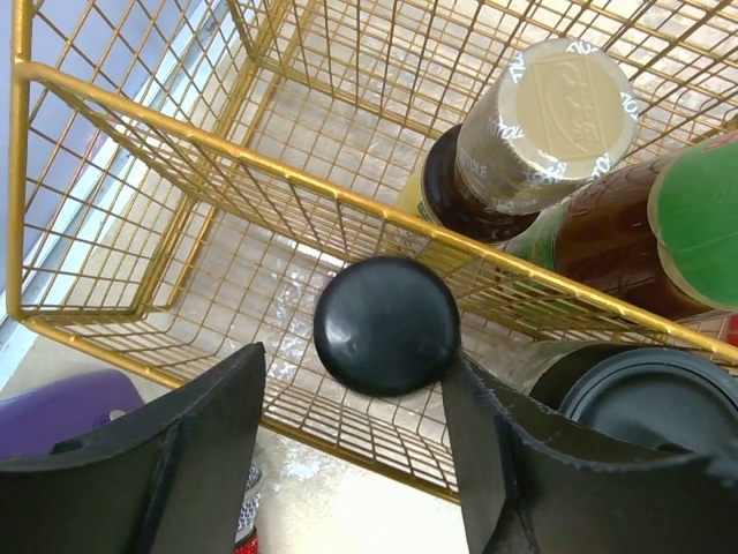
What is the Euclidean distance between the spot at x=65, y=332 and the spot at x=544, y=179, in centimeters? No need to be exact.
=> 15
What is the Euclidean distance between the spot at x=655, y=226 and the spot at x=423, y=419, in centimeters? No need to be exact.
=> 19
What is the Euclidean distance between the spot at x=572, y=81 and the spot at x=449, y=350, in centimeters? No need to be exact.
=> 7
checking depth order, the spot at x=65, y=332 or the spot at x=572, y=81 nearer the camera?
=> spot at x=572, y=81
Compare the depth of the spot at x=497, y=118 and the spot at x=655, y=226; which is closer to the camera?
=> spot at x=497, y=118
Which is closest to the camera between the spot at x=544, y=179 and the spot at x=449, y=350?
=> spot at x=544, y=179
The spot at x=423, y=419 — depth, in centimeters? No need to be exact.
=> 26
